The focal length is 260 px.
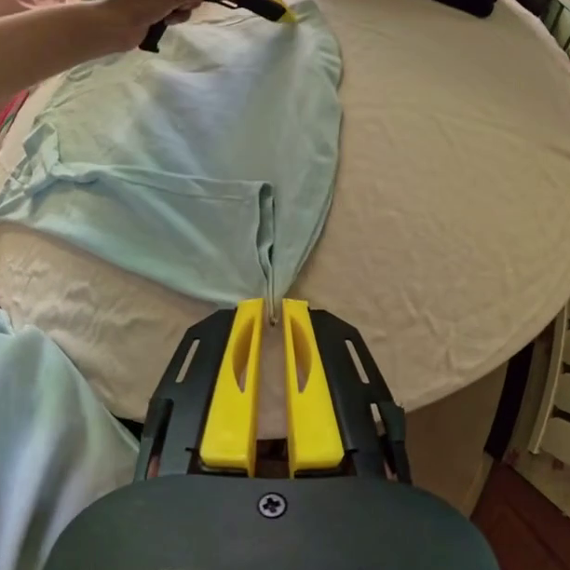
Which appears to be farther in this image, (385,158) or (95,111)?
(95,111)

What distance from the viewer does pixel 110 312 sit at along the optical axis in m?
0.239

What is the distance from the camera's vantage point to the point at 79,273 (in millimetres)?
255

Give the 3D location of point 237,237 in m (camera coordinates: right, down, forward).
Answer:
(-0.040, -0.042, 0.221)

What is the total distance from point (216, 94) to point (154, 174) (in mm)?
119

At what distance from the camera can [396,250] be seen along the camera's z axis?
0.669ft

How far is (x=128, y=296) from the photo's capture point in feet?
0.777

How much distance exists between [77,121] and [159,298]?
0.377 meters

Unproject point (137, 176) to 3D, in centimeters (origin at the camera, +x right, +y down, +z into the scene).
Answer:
(-16.2, -12.5, 25.0)

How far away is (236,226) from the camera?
22.2cm

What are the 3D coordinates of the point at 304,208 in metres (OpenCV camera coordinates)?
(0.017, -0.065, 0.216)

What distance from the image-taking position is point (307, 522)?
0.123ft

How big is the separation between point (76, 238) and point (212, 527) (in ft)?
1.130

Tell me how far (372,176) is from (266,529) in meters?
0.243

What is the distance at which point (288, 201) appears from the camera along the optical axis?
219mm

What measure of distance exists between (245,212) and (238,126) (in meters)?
0.103

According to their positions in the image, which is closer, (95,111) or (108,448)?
(108,448)

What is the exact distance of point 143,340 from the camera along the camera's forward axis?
22.8 centimetres

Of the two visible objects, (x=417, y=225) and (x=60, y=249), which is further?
(x=60, y=249)

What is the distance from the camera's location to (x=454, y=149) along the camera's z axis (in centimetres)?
20.7
